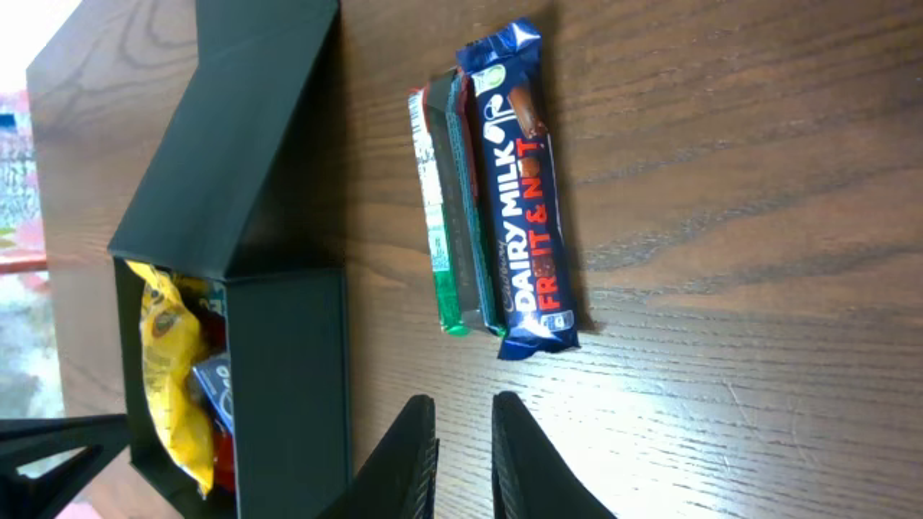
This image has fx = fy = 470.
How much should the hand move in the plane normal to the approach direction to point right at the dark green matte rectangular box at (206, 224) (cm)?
left 15.3 centimetres, then down 2.8 centimetres

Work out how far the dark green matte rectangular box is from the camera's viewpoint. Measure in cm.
28.2 centimetres

